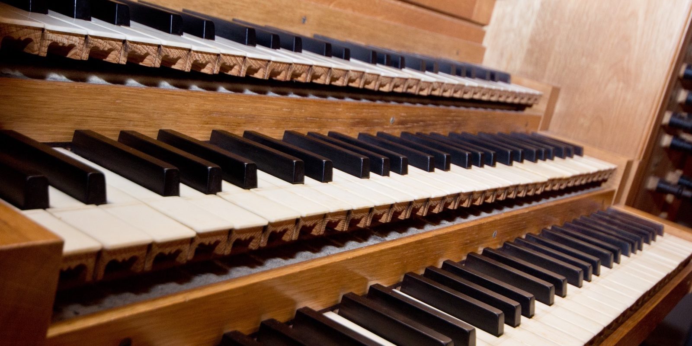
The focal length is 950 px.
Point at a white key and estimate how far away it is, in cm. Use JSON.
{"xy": [102, 227], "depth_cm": 41.1}
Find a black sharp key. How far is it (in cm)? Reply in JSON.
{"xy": [127, 162], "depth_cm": 48.4}
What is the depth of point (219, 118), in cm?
60.5
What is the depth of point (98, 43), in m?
0.50
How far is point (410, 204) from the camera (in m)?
0.59
